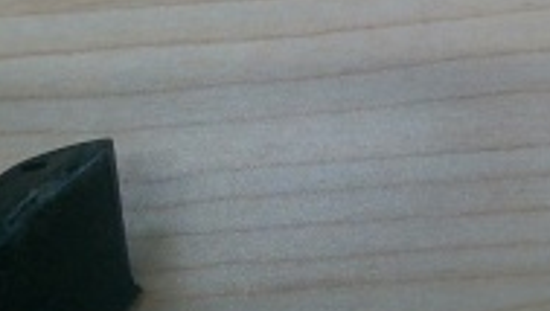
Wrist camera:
A string stretched from the point at 545,13 to the point at 272,129 would measure 0.054 meters.
In this image, the depth of the point at 254,126 is roughly 0.106 meters.
From where the picture was taken, the point at 545,13 is about 0.108 meters away.
The range from the camera to the point at 112,100 is 0.112 meters.
Seen from the camera, the point at 423,167 lies at a depth of 0.099 meters.
The camera's distance to the point at 519,1 comes out to 0.110 meters.
